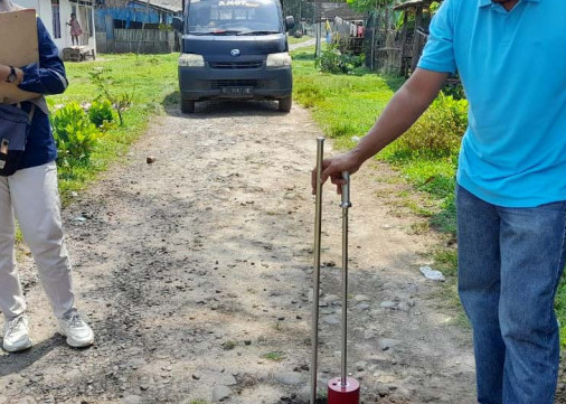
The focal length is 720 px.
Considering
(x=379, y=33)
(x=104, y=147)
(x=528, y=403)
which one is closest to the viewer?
(x=528, y=403)

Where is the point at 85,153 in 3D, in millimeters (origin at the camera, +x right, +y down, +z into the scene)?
(-2136, -522, 7834)

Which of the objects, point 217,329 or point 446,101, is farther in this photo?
point 446,101

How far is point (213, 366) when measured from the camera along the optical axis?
3.49 metres

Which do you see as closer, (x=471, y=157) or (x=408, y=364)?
(x=471, y=157)

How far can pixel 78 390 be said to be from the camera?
3292 millimetres

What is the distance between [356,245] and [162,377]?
237 centimetres

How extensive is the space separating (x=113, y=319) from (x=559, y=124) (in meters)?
2.76

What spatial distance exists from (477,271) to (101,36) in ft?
119

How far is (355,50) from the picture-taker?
82.6 feet

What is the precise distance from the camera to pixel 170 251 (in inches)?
206

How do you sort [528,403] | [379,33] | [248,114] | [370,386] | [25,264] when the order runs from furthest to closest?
[379,33]
[248,114]
[25,264]
[370,386]
[528,403]

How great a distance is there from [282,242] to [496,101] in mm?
3373

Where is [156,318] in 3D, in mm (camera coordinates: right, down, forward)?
(-715, 656, 4078)

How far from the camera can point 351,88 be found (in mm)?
15212

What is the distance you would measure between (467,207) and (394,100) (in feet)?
1.55

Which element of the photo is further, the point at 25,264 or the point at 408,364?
the point at 25,264

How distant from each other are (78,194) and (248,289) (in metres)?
2.78

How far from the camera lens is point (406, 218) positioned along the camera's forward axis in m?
6.02

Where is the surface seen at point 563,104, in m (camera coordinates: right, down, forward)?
(0.85, -0.30, 2.15)

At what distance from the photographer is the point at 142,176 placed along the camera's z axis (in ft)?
24.8

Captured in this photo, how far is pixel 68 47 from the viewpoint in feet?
89.1

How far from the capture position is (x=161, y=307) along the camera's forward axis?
167 inches
